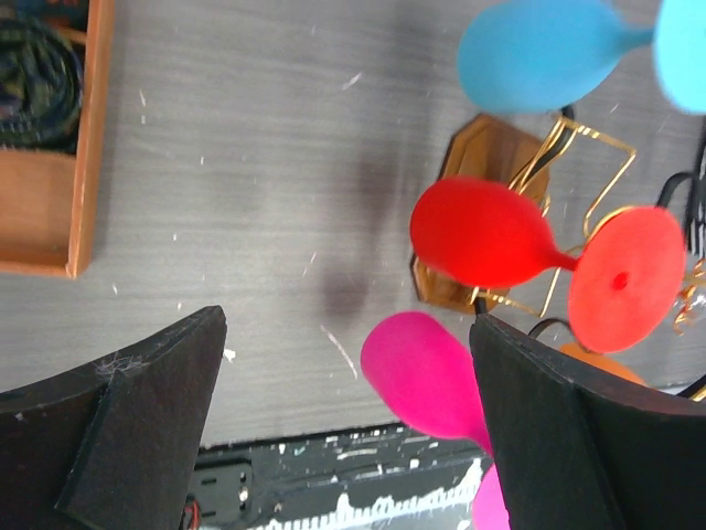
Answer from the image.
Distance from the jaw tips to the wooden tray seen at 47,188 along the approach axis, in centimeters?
Estimated 18.4 centimeters.
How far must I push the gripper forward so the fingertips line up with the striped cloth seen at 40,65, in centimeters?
That'd be 19.9 centimeters.
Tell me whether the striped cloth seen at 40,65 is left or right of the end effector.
I'd say left.
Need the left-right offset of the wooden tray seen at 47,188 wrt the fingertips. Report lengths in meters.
That's 0.244 meters left.
